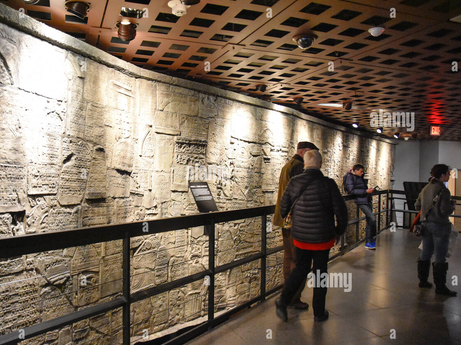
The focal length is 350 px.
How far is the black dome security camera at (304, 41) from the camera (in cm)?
325.6
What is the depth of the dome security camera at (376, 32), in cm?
302.7
